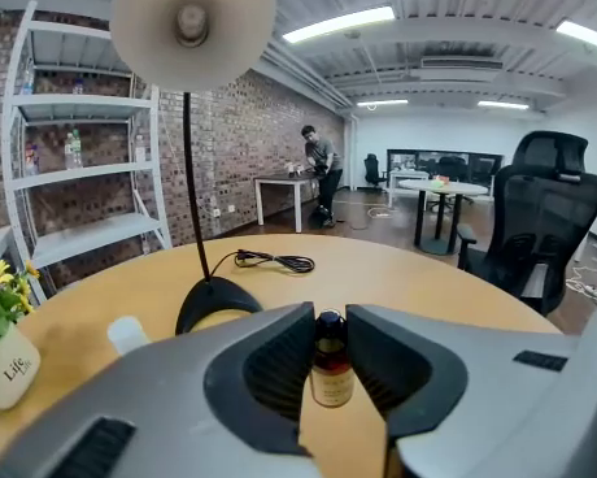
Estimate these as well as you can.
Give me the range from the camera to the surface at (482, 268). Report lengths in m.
About 0.69 meters from the camera.
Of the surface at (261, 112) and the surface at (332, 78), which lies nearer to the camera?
The surface at (261, 112), it seems.
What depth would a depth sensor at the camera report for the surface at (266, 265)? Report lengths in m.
Around 0.49 meters.
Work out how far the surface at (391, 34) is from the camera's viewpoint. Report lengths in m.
I'd say 1.49 meters.
